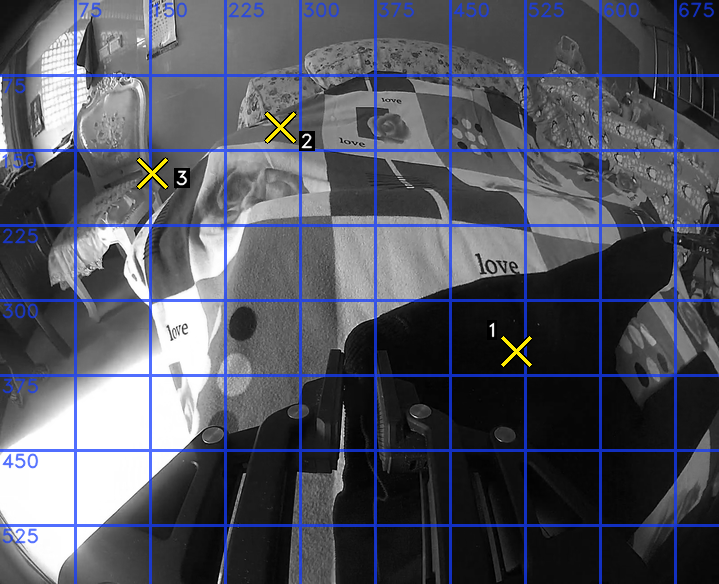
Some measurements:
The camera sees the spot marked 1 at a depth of 157 millimetres.
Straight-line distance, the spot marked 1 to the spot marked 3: 1427 millimetres.
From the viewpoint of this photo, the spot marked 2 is 533 millimetres away.
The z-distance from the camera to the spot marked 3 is 931 millimetres.
